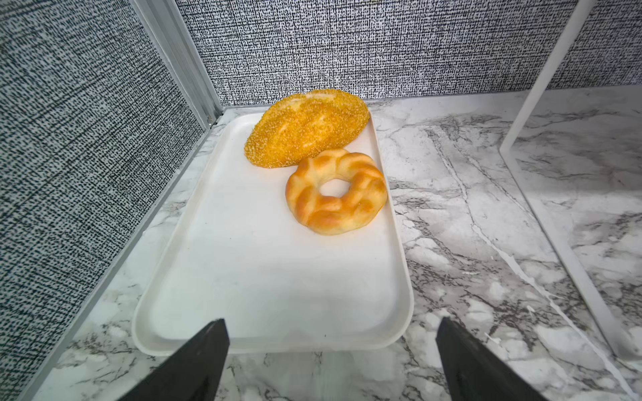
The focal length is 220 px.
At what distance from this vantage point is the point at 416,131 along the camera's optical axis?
0.983 feet

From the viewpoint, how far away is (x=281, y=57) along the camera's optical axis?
1.264ft

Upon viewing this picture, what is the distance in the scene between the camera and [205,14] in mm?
360

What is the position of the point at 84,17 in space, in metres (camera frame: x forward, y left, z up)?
(0.268, 0.292, 0.209)

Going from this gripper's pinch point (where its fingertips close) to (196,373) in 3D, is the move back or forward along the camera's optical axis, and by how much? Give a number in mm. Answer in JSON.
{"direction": "back", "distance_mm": 21}

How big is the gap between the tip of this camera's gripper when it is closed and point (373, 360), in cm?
8.1

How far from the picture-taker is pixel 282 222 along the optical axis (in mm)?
225

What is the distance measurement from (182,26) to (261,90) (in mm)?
145

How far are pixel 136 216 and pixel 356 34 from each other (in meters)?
0.41

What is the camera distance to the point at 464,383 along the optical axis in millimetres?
77

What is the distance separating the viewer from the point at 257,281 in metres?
0.19

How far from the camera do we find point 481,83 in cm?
37.5

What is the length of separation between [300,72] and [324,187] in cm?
25.9

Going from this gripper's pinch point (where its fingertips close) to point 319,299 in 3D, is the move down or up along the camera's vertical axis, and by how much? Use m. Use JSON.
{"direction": "down", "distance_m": 0.020}

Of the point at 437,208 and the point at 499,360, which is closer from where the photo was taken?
the point at 499,360

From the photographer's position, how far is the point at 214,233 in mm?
225

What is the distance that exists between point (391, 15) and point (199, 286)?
0.41 meters

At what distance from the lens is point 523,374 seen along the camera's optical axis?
141 millimetres

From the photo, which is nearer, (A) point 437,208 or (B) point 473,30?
(A) point 437,208

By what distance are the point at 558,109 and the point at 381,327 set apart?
364 millimetres

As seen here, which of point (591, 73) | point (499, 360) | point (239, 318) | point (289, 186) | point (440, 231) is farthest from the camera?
point (591, 73)

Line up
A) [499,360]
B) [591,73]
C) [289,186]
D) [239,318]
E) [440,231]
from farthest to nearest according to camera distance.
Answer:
[591,73] > [289,186] > [440,231] > [239,318] > [499,360]

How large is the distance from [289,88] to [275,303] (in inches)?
14.45

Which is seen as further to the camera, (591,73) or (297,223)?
(591,73)

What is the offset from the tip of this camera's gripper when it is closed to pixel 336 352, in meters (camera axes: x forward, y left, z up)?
(0.061, -0.006, -0.047)

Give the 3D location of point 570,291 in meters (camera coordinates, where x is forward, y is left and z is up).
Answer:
(0.166, -0.180, -0.061)

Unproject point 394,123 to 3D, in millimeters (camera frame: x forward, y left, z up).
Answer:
(316, -92, 106)
